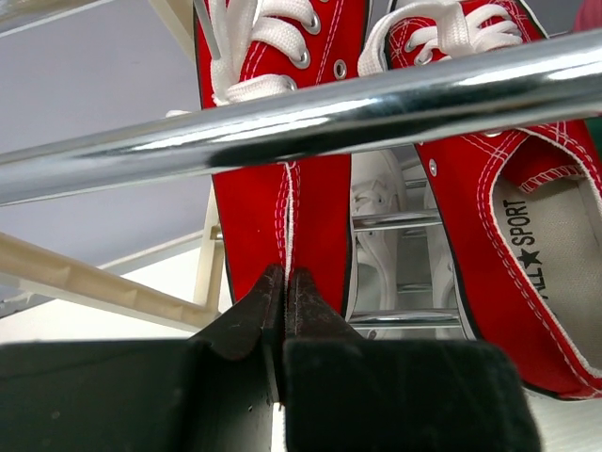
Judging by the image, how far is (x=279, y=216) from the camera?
138mm

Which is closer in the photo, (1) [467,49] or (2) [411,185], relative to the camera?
(1) [467,49]

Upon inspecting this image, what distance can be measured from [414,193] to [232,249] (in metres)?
0.274

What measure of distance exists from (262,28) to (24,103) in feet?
0.822

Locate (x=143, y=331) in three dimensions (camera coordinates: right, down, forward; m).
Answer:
(-0.199, 0.125, 0.454)

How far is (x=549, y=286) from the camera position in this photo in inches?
6.08

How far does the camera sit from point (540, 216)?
168 millimetres

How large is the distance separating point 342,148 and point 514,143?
115mm

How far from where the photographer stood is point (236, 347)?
0.070m

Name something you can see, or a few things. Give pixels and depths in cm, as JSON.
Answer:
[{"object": "red shoe", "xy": [277, 188], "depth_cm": 13.8}, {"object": "silver rod", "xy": [310, 118], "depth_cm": 5.1}]

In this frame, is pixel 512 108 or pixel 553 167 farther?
pixel 553 167

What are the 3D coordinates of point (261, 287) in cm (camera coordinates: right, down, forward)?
(-1.3, 1.7, 11.3)

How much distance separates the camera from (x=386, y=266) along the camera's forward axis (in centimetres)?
29.1

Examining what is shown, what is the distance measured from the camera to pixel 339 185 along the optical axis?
0.504ft

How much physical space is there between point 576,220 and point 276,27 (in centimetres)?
14.9

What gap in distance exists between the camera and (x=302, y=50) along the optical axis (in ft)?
0.445

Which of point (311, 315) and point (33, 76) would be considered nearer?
point (311, 315)

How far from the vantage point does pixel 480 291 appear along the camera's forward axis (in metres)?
0.144
